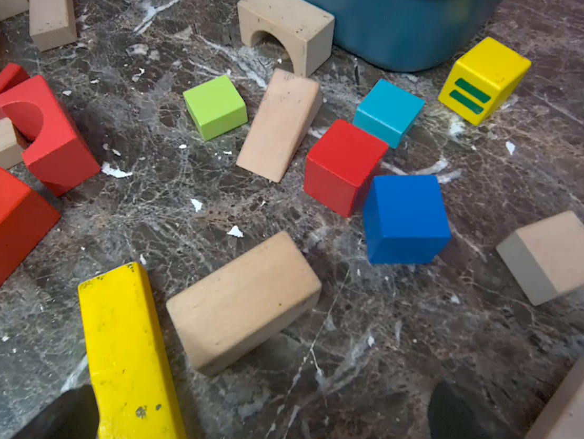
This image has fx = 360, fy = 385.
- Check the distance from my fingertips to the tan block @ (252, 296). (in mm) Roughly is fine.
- 52 mm.
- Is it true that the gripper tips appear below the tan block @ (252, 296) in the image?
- Yes.
